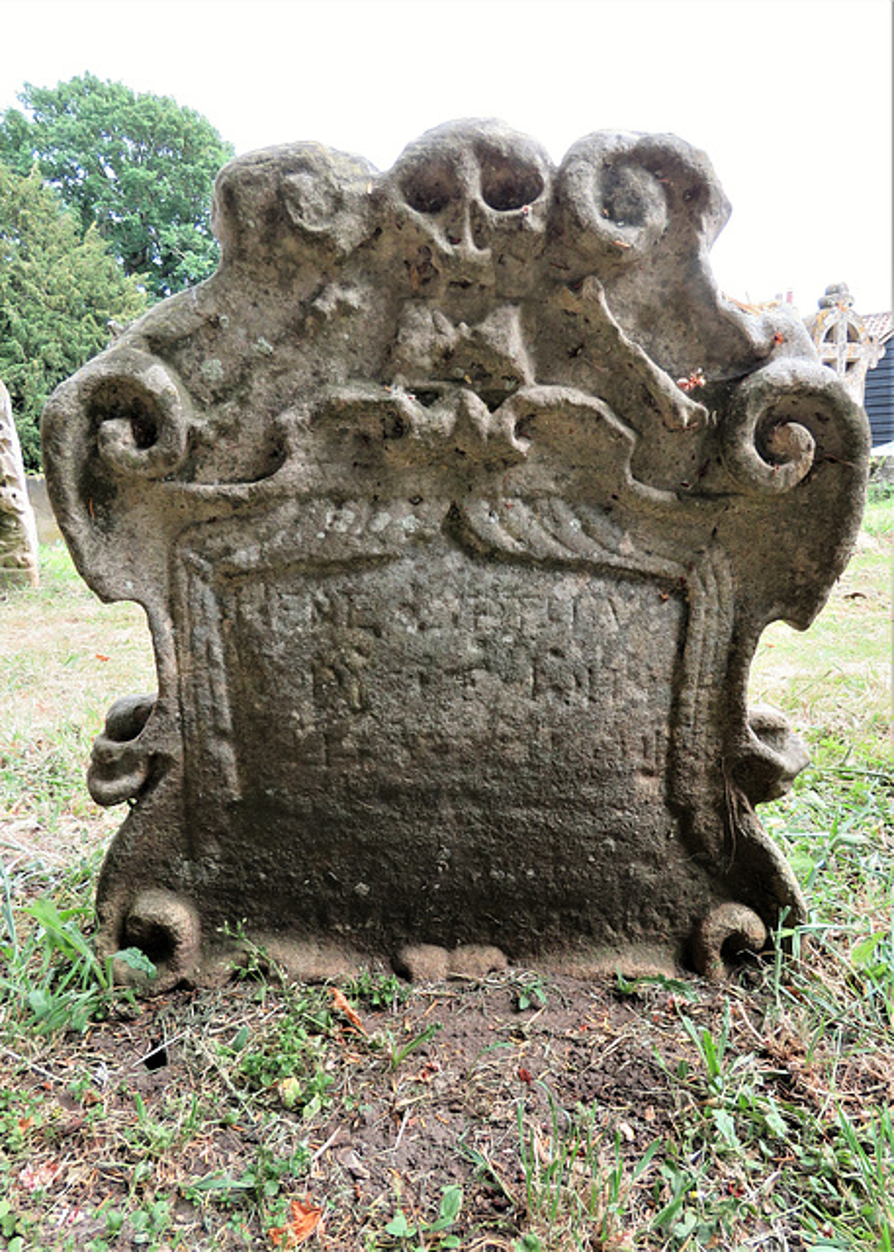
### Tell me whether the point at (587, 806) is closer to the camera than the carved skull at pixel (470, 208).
no

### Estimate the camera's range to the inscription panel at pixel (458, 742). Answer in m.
Close to 0.788 m.

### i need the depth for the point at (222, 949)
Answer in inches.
Looks like 32.1 in.

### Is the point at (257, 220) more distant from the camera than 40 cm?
yes

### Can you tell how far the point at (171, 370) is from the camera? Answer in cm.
Depth: 72.4 cm.

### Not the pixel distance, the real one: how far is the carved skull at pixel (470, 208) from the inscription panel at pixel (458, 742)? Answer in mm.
Just about 441 mm.

